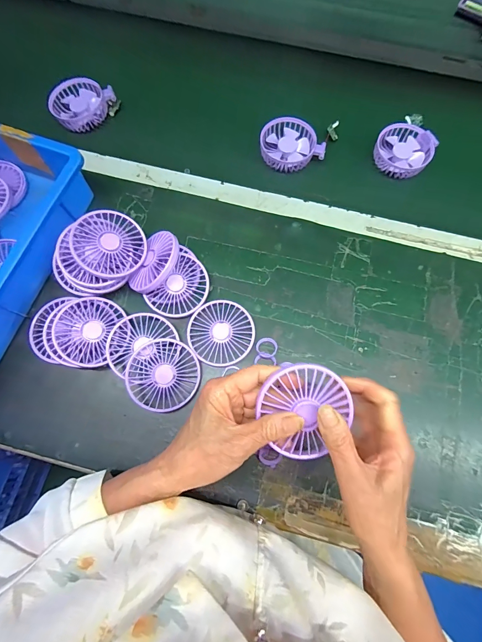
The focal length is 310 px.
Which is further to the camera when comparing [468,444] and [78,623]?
[468,444]

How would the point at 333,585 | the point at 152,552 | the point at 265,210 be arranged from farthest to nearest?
the point at 265,210
the point at 333,585
the point at 152,552

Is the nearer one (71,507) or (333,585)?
(333,585)

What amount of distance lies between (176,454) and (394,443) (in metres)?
0.182

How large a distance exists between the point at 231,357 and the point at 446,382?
0.919 ft

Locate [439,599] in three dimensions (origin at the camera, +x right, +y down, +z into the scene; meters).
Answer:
(0.531, 0.744, 0.851)

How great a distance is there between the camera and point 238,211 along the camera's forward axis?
470 mm

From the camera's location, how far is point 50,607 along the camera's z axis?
0.576 feet

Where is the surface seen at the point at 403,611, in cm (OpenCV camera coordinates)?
(12.4, 22.2, 24.4)

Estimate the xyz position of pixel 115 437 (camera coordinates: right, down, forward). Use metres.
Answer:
(-0.155, 0.144, 0.396)

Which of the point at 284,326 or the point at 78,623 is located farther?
the point at 284,326

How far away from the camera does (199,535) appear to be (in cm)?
24.7

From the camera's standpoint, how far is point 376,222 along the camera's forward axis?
18.60 inches

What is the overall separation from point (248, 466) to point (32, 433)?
10.54 inches

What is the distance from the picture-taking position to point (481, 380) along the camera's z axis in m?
0.404

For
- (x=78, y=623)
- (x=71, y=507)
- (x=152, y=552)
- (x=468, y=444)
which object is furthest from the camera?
(x=468, y=444)

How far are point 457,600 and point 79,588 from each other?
1.082 metres

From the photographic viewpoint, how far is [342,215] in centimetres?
47.8

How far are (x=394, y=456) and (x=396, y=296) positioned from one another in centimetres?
24.5

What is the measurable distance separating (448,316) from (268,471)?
0.316 metres

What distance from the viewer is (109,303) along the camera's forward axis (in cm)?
41.3

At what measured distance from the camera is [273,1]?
659 millimetres

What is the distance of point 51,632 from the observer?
167mm
